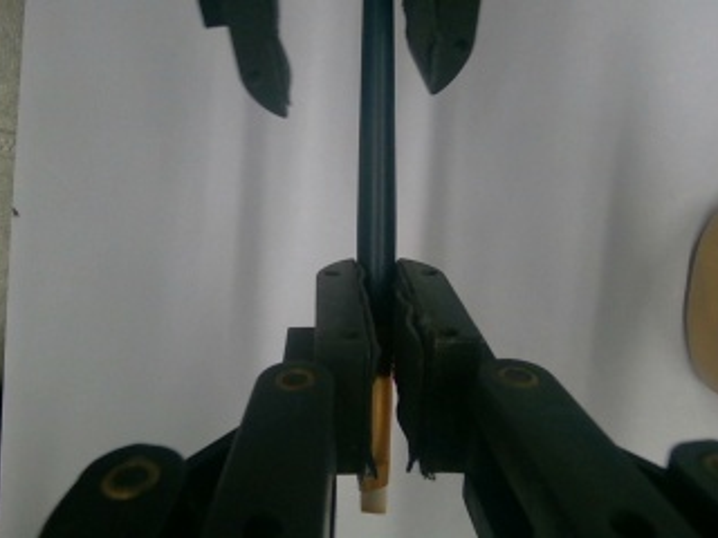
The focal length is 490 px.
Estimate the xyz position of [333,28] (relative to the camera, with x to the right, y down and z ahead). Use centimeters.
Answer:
(-1.0, -9.1, 18.2)

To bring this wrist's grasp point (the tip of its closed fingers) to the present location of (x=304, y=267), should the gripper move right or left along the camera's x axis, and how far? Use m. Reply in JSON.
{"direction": "left", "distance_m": 0.024}

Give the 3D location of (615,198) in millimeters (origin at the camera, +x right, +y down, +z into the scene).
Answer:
(98, -27, 192)

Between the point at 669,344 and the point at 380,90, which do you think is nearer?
the point at 380,90

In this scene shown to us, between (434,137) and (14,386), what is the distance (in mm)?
194

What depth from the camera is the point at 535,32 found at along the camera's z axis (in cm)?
18.5

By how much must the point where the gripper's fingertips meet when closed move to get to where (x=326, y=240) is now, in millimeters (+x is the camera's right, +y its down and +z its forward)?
(-16, -17, 76)

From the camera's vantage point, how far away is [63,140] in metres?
0.182

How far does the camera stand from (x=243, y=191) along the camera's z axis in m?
0.186

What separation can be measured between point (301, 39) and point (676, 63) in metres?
0.141

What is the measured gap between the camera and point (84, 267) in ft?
0.610

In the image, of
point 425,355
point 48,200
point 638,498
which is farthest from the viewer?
point 48,200

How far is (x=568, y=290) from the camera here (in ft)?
0.636

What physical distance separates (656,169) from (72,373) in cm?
24.2

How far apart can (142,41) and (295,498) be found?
0.612 feet

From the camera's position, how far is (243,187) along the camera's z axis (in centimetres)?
18.6

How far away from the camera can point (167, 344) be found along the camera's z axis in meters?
0.190

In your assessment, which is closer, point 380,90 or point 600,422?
point 380,90

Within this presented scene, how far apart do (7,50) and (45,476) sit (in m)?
0.207

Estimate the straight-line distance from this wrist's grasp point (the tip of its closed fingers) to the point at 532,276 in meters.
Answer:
0.103

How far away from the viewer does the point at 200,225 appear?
18.6 centimetres

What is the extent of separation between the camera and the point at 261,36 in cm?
7.6

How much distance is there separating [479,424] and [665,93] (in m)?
0.177

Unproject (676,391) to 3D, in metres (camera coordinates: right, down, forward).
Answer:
(0.125, 0.048, 0.199)

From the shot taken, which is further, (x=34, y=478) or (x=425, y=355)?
(x=34, y=478)

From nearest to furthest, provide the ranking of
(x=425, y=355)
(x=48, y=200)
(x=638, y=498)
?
(x=638, y=498) → (x=425, y=355) → (x=48, y=200)

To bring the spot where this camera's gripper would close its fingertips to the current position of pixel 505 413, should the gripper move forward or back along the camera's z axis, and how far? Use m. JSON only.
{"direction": "back", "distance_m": 0.050}
